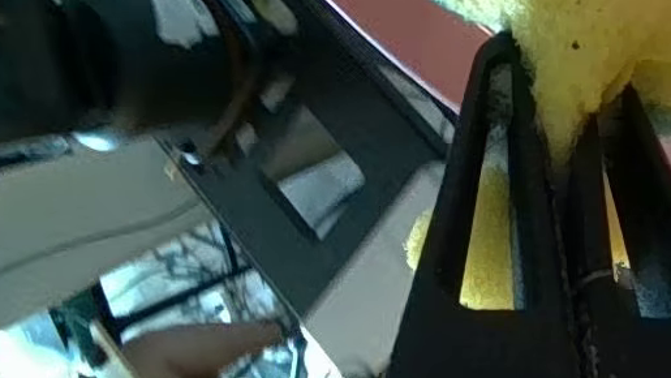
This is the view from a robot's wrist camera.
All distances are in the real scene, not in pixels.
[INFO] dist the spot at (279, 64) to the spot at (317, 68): 24 millimeters
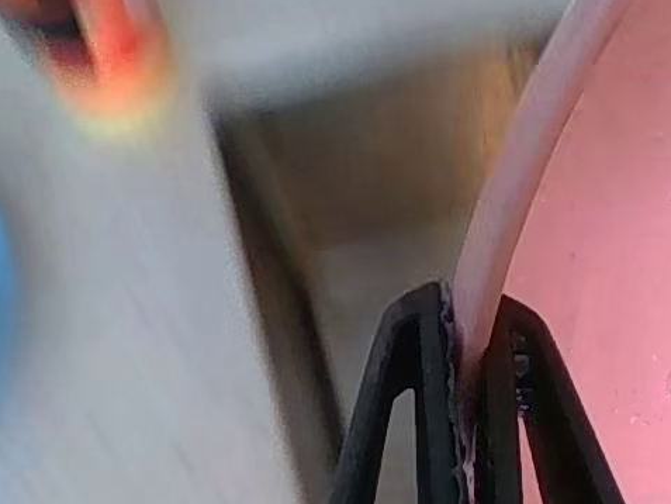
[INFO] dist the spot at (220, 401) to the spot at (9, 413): 81 millimeters
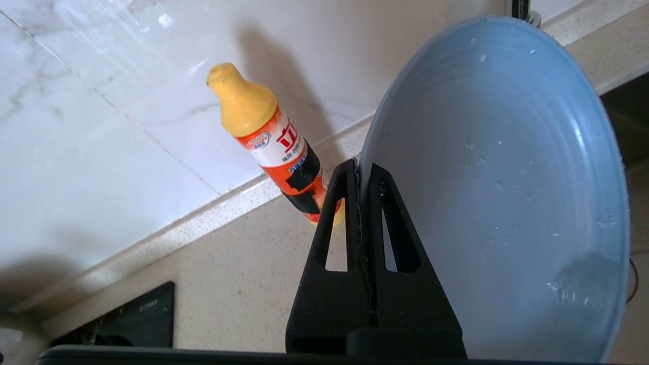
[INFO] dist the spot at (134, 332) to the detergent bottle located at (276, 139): 363 millimeters
